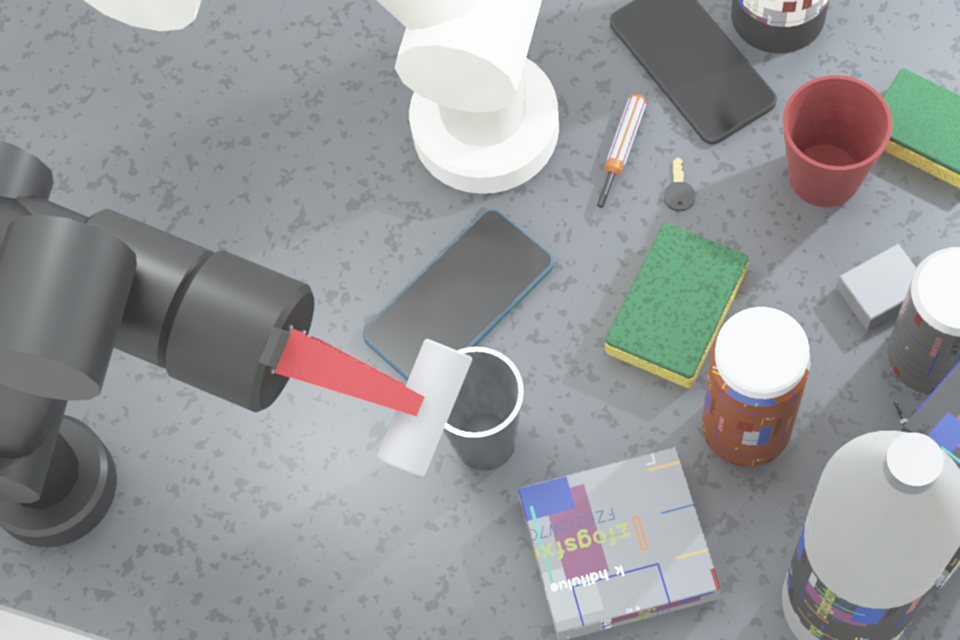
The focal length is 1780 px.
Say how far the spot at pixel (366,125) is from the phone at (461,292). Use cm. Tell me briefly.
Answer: Somewhere around 17 centimeters.
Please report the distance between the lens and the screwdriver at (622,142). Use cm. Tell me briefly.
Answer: It's roughly 139 centimeters from the lens.
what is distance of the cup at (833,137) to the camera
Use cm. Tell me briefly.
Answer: Around 138 centimeters.
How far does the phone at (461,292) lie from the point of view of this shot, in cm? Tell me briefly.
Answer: The phone at (461,292) sits about 135 centimeters away.
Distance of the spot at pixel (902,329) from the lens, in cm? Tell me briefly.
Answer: Looks like 125 centimeters.
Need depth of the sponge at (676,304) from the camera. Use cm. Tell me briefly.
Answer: About 132 centimeters.
